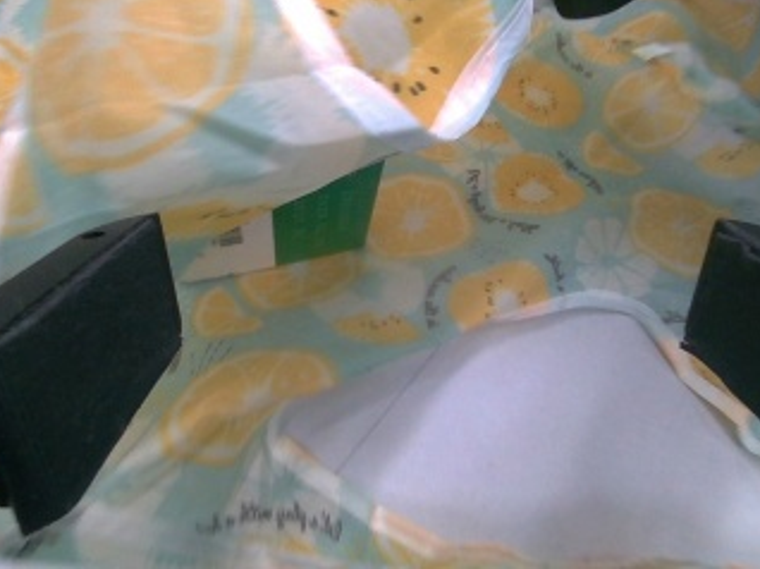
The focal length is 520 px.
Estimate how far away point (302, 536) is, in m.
0.168
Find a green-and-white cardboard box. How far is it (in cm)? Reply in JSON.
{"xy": [316, 228], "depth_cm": 20.0}
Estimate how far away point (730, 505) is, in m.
0.198
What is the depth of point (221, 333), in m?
0.191
